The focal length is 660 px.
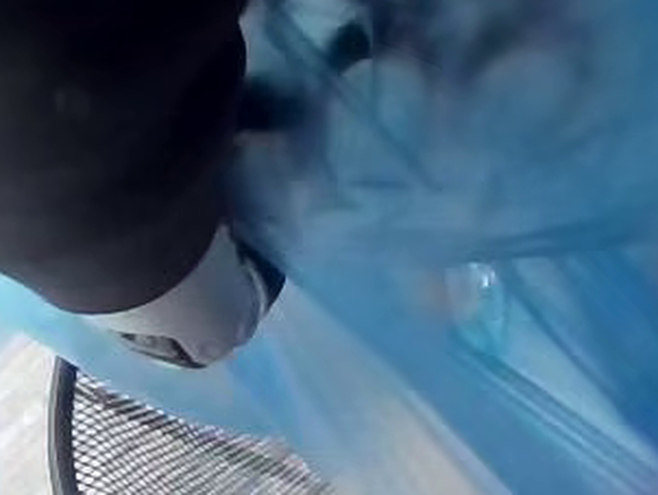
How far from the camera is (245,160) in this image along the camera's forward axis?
11.7cm

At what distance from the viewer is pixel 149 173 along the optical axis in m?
0.08

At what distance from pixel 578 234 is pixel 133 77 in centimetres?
8.8

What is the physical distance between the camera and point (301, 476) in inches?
6.68

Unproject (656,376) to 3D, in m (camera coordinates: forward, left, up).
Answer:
(0.128, -0.061, -0.024)

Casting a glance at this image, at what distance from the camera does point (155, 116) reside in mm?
81

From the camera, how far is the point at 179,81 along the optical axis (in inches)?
3.20

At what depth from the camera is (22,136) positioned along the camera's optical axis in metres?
0.08

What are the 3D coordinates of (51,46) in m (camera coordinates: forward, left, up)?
(0.096, 0.042, 0.030)

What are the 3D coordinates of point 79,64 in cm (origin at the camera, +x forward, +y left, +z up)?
(7.8, 3.0, 2.2)

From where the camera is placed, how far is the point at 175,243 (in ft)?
0.30

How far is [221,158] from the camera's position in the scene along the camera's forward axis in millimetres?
95

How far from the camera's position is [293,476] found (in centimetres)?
17.0
